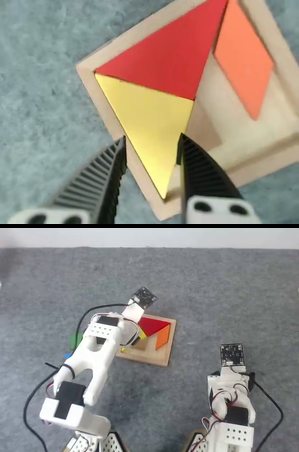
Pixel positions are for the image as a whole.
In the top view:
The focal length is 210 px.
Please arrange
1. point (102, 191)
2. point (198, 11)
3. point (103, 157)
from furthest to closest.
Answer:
point (198, 11) → point (103, 157) → point (102, 191)

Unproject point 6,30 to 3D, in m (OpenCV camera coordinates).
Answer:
(-0.114, -0.066, 0.167)

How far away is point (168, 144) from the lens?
146 mm

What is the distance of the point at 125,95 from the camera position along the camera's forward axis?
14.7 centimetres

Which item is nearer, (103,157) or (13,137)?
(103,157)

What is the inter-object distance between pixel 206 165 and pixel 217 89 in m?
0.063

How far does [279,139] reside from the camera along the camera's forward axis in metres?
0.139

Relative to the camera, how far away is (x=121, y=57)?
5.70 inches

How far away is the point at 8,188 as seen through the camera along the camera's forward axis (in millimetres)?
179

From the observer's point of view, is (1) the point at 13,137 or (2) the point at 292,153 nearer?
(2) the point at 292,153

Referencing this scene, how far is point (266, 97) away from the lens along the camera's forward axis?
0.450 ft

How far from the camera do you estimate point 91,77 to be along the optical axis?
150mm

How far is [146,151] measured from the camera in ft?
0.489

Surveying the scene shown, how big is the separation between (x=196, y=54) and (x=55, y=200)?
0.112m

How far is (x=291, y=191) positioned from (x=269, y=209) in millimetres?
19

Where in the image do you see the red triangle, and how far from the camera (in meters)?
(172,56), 0.139 meters

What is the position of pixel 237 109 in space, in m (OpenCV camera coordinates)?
(0.059, -0.003, 0.141)

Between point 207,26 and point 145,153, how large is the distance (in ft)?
0.306
